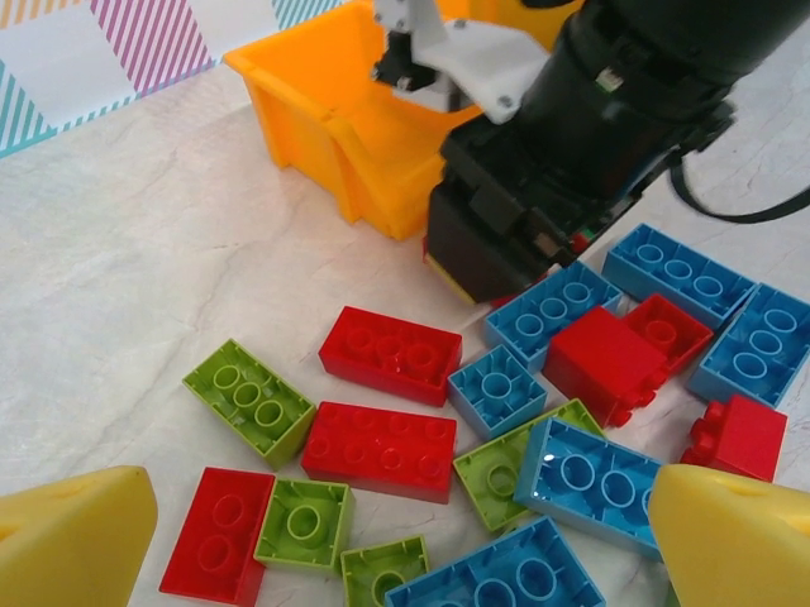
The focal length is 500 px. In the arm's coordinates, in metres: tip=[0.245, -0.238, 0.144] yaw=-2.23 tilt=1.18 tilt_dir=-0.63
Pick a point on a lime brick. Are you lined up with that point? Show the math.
Lime brick: pixel (248, 401)
Going straight down, the gripper lands at: (426, 594)
Gap right in the image ≈ -0.083 m
Gap up in the image ≈ 0.090 m
Image right, in the arm's axes = (cos(yaw), sin(yaw)) = (cos(-2.23), sin(-2.23)) = (-0.612, -0.790)
Image up, in the arm's axes = (-sin(yaw), cos(yaw)) = (0.790, -0.612)
Move = gap right × image right + gap up × image up = -0.083 × (-0.612, -0.790) + 0.090 × (0.790, -0.612) = (0.122, 0.010) m
Target = tip + move = (0.245, -0.238) + (0.122, 0.010) = (0.367, -0.228) m
Length of the move = √(0.122² + 0.010²) = 0.122 m
Lined up (within 0.02 m)? 0.122 ≥ 0.02, so no
